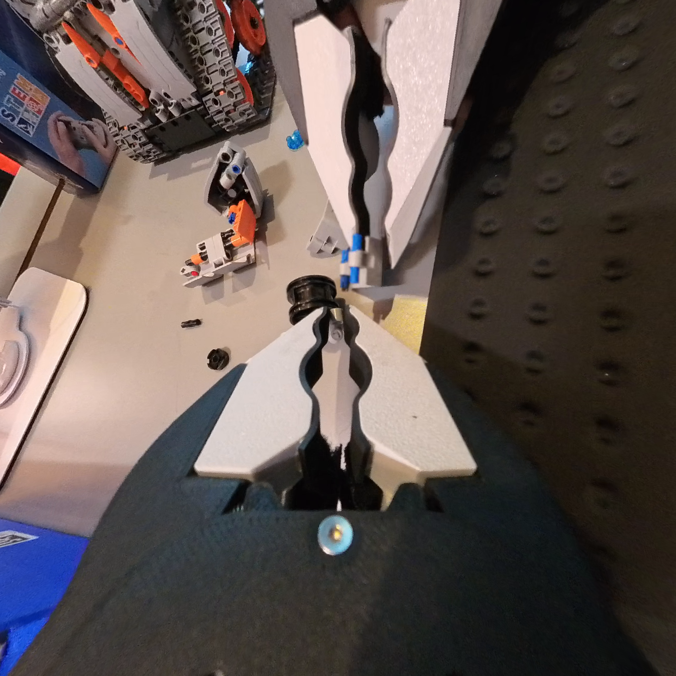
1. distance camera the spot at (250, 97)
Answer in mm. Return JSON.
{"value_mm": 250}
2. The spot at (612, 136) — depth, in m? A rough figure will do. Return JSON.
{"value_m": 0.13}
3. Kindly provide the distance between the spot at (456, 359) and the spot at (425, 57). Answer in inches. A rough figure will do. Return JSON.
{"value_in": 5}
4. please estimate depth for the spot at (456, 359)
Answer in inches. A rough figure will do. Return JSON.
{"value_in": 5}
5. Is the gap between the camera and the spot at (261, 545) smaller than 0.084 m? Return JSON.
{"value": true}
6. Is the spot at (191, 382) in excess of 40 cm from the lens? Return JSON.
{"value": false}
